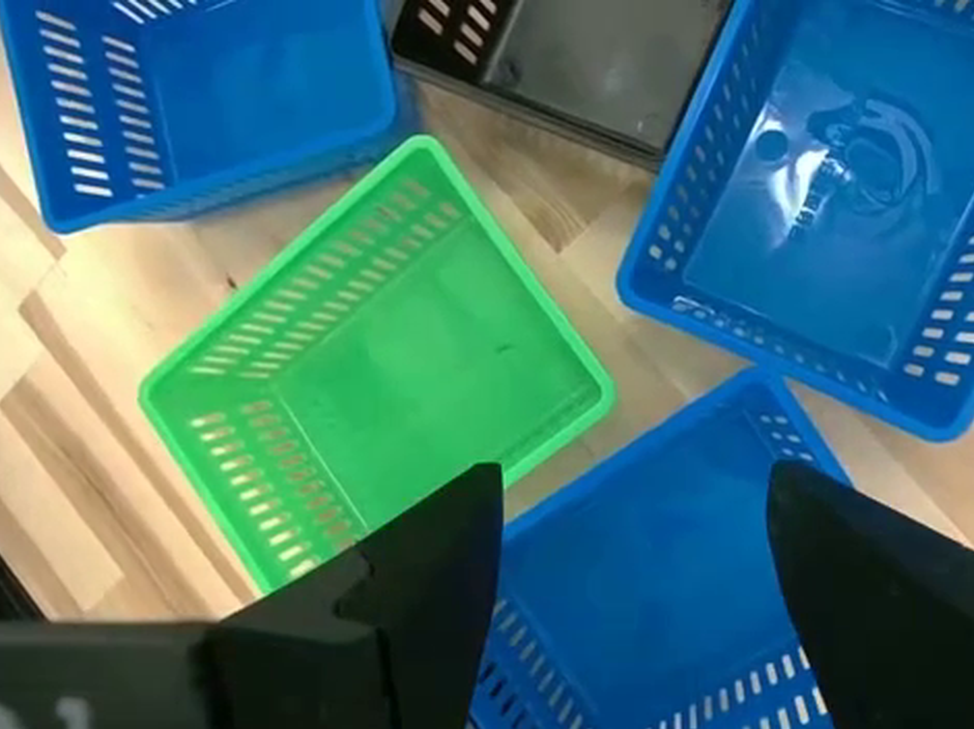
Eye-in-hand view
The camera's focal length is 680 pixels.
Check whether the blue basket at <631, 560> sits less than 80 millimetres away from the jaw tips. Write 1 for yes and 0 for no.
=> 0
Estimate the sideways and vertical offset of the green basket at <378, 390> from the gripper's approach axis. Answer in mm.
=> Left by 98 millimetres, down by 56 millimetres
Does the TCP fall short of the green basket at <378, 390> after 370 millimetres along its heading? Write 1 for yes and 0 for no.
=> 0
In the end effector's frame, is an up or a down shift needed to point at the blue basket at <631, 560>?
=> Down
